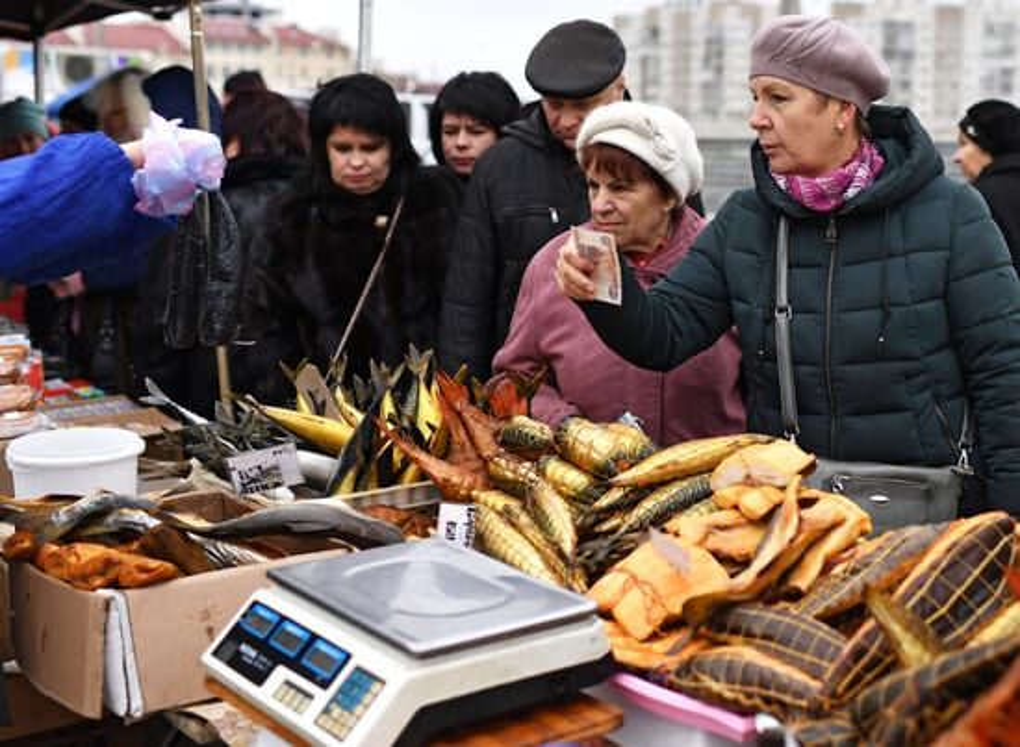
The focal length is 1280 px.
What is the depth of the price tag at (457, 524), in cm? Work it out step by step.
Opposite edges: (458, 503), (458, 544)
Physical size: about 7.4 cm
Apparent size = 544 - 503 = 41 px
Distance = focal length * physical size / apparent size = 1280 * 7.4 / 41 = 231.0 cm
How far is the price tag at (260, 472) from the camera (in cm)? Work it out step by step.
Opposite edges: (229, 476), (299, 462)
Physical size: about 14.3 cm
Apparent size = sqrt((299 - 229)^2 + (476 - 462)^2) = 71 px
Distance = focal length * physical size / apparent size = 1280 * 14.3 / 71 = 257.8 cm
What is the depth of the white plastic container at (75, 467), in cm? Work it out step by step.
Opposite edges: (5, 459), (143, 453)
Physical size: about 28.3 cm
Apparent size = sqrt((143 - 5)^2 + (459 - 453)^2) = 138 px
Distance = focal length * physical size / apparent size = 1280 * 28.3 / 138 = 262.5 cm
